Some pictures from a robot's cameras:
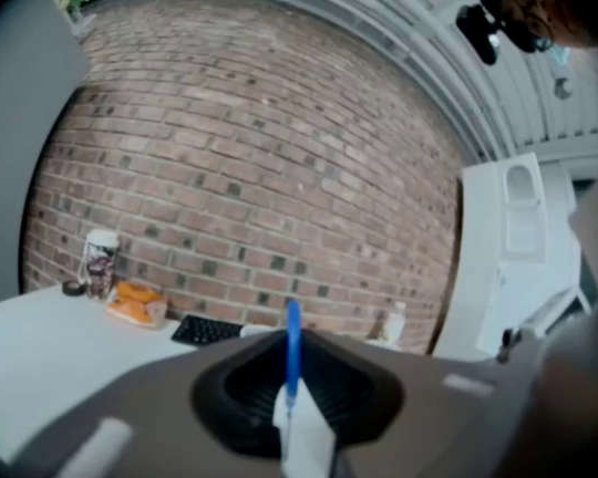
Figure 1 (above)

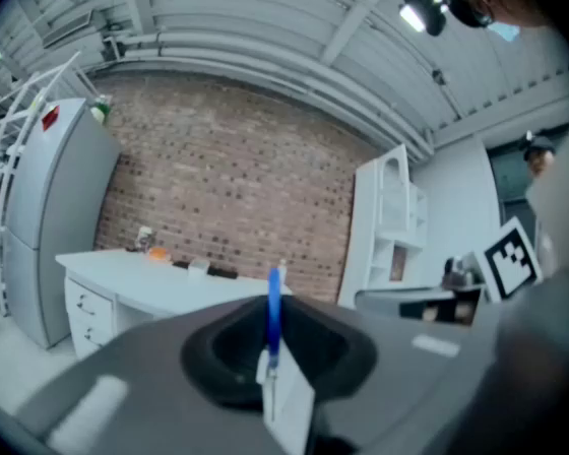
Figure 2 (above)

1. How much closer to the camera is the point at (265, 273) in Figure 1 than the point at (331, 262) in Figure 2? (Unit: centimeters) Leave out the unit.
86.2
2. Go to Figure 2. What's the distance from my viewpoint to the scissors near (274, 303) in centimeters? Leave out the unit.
10.4
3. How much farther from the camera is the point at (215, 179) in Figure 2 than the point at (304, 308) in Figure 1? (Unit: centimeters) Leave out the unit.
51.6
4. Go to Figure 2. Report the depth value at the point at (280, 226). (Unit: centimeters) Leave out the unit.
118.9
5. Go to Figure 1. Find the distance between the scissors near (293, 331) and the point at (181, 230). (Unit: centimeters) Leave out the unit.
44.0
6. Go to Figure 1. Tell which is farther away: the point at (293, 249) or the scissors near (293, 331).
point at (293, 249)
